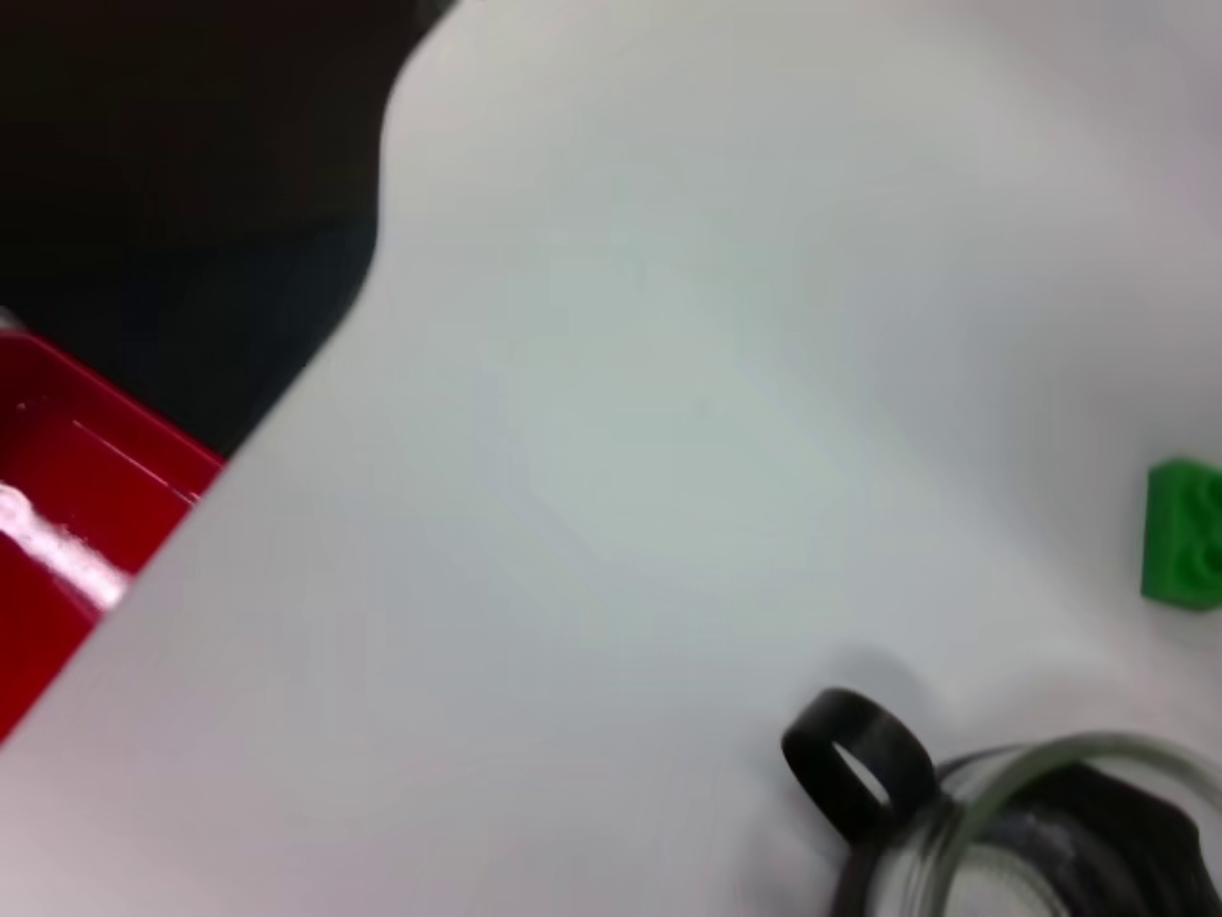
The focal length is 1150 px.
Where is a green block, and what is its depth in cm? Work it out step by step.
Position in the image: (1180, 572)
Endpoints: (1181, 459), (1181, 606)
Size in pixels = 606 - 459 = 147 px
Physical size ≈ 3.4 cm
Distance from the camera = focal length * physical size / size in pixels = 1150 * 3.4 / 147 = 26.6 cm
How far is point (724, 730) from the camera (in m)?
0.227
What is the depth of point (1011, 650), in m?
0.247
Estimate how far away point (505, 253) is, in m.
0.249
